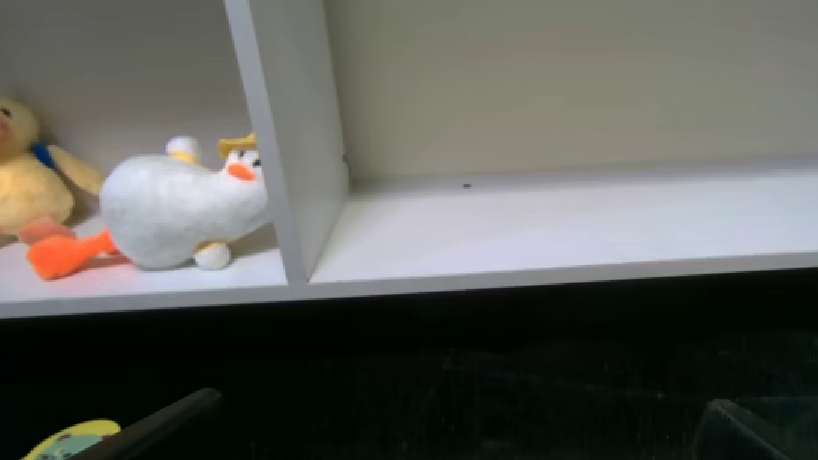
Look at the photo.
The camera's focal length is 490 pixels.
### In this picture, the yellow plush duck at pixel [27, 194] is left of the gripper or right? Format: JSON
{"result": "left"}

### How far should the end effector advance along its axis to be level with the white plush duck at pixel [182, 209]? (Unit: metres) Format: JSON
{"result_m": 0.214}

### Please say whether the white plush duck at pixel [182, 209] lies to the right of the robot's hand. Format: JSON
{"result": false}

